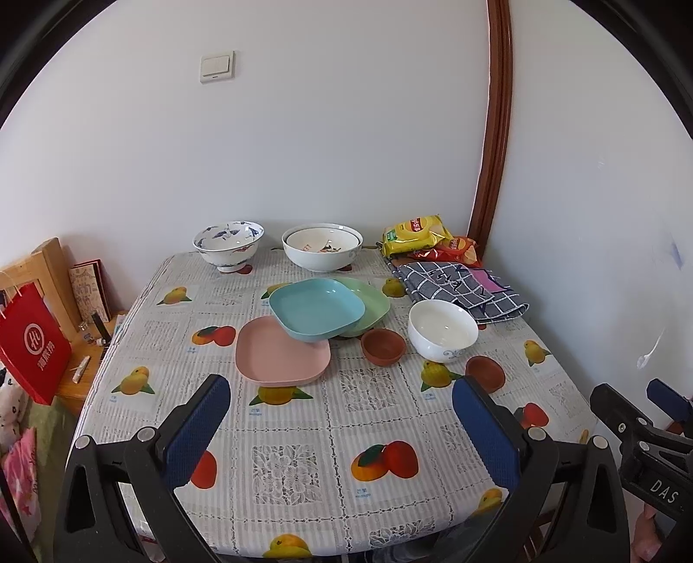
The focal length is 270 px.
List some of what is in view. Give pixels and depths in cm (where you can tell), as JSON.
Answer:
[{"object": "blue plate", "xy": [315, 305], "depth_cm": 46.5}, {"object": "green plate", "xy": [367, 303]}]

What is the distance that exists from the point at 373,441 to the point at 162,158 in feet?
2.666

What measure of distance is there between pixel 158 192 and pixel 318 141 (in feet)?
1.559

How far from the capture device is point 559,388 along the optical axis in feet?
1.169

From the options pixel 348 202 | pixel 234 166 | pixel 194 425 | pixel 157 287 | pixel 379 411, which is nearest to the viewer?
pixel 194 425

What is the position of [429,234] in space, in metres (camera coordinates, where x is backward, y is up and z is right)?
(-0.640, 0.172, 0.224)

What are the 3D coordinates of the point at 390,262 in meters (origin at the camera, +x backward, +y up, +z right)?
(-0.686, 0.103, 0.126)

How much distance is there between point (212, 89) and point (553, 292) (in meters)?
1.035

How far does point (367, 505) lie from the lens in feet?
0.764

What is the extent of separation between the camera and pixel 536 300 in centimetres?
60.7

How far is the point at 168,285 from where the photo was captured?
0.548 meters

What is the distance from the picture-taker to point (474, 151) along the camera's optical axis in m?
0.675

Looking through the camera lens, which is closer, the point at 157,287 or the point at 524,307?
the point at 524,307

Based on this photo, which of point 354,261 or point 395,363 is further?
point 354,261

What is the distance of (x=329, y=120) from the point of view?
0.578m

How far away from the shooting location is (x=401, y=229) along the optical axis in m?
0.685

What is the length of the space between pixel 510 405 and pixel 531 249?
1.611 ft

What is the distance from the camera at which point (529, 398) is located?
0.350 meters
